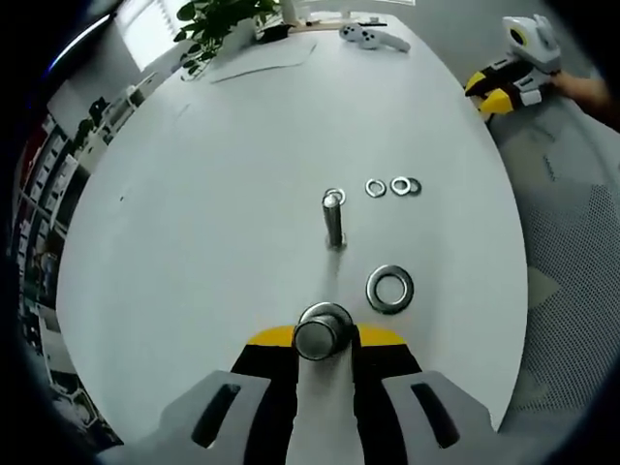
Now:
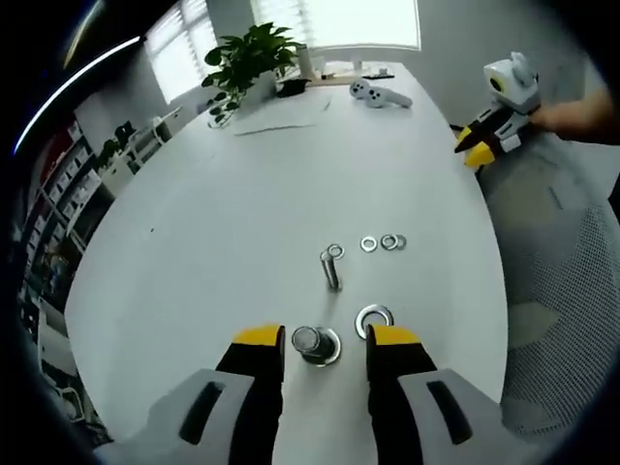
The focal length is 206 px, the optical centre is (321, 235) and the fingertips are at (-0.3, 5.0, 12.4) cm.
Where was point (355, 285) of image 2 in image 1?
[362, 238]
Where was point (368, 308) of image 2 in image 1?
[381, 270]
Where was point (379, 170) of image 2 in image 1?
[380, 107]
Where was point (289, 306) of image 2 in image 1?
[290, 273]
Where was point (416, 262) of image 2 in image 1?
[432, 210]
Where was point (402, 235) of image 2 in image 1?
[415, 179]
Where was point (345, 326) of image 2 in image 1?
[354, 294]
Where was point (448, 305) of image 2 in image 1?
[470, 265]
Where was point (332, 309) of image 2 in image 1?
[336, 271]
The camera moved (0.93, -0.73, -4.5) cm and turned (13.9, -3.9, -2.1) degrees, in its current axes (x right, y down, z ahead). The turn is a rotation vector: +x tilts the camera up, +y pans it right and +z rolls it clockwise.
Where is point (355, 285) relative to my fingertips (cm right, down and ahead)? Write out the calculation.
In image 1: (362, 238)
Lens distortion: small
With the camera's turn undone = (362, 238) rotated by (-13.9, 3.9, 2.1) degrees = (377, 292)
Disparity in x = 377 - 355 = 22 px
Pixels from centre = 377 - 321 = 56 px
Depth = (focal length * move right - pixels from centre * move ahead) / disparity = (206 * 0.93 - 56 * (-4.5)) / 22 = (191.58 - (-252)) / 22 = 443.58 / 22 = 20.2 cm
Right of the camera = (x - centre x) * depth / focal length = (355 - 321) * 20.2 / 206 = 3.3 cm
Down from the camera = (y - centre y) * depth / focal length = (285 - 235) * 20.2 / 206 = 4.9 cm
From the fingertips = (right, down, depth) - fingertips = (3.3, 4.9, 20.2) - (-0.3, 5.0, 12.4) = (3.6, -0.1, 7.8) cm
Between the fingers? no
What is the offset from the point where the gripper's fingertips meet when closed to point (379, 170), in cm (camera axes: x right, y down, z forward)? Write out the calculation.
In image 1: (380, 107)
Lens distortion: too large to triangulate
Estimated depth ≈ 29.4 cm
Right of the camera ≈ 8.8 cm
Down from the camera ≈ -9.9 cm
From the fingertips = (right, down, depth) - fingertips = (8.8, -9.9, 29.4) - (-0.3, 5.0, 12.4) = (9.1, -14.9, 17.0) cm
Between the fingers? no
